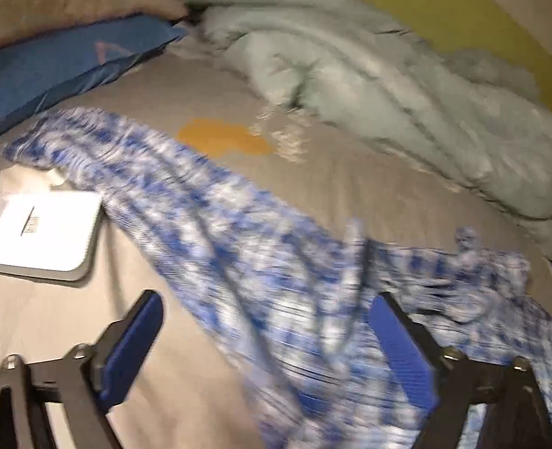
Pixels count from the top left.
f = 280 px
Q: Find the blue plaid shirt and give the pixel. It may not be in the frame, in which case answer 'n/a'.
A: column 247, row 257
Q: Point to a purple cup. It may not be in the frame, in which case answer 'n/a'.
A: n/a
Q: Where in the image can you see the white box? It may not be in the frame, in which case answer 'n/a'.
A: column 39, row 235
